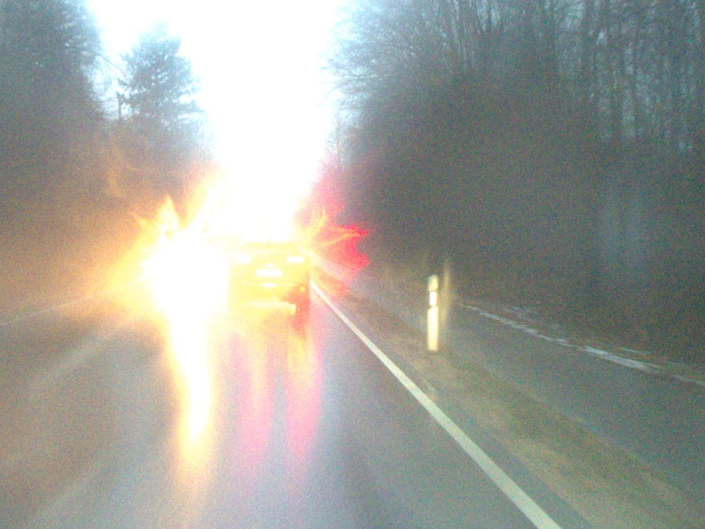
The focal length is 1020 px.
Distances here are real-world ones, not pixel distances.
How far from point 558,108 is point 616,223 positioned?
12.8 feet

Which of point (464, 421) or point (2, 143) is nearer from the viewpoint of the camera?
point (464, 421)

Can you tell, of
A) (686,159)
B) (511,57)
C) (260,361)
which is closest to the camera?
(260,361)

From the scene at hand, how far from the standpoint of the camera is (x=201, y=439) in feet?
26.1

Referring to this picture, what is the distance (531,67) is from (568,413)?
24.8m

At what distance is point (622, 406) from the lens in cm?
1074

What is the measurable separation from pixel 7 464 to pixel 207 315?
45.2 feet

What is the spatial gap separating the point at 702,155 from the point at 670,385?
976cm

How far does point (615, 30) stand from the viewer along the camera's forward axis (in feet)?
95.6

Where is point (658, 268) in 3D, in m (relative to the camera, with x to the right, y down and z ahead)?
(7.25, 0.07, 24.84)

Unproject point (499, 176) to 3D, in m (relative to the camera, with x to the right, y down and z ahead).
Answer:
(6.52, -3.75, 46.13)

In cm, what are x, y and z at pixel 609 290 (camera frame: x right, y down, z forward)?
(687, 65, 2796)

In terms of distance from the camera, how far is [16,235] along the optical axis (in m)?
53.9

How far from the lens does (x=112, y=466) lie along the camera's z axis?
686 cm

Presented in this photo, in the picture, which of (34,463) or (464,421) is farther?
(464,421)

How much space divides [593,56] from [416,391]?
20.4 metres

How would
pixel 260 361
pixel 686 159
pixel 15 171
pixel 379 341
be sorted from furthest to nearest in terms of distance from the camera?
1. pixel 15 171
2. pixel 686 159
3. pixel 260 361
4. pixel 379 341

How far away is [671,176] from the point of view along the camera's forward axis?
83.5 ft

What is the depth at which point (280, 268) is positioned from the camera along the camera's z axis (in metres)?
20.8

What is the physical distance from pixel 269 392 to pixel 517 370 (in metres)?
8.51

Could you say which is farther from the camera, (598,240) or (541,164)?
(541,164)

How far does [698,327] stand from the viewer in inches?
933

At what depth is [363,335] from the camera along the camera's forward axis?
17.2 meters
